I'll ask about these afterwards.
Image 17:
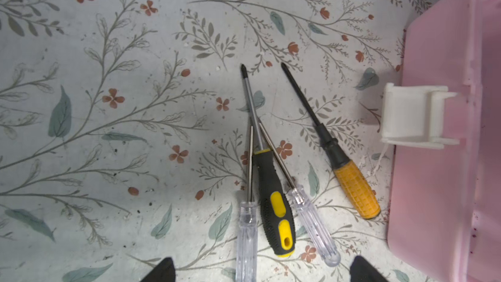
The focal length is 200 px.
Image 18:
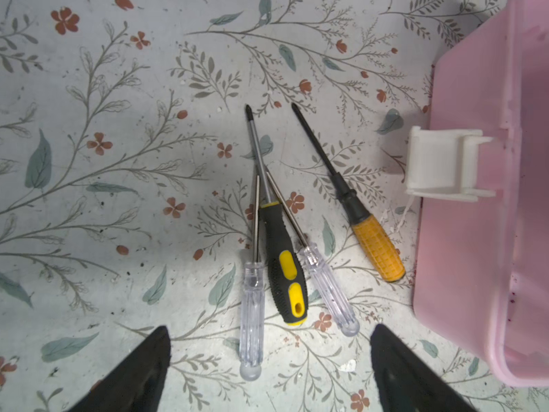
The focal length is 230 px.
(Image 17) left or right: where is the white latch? right
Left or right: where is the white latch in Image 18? right
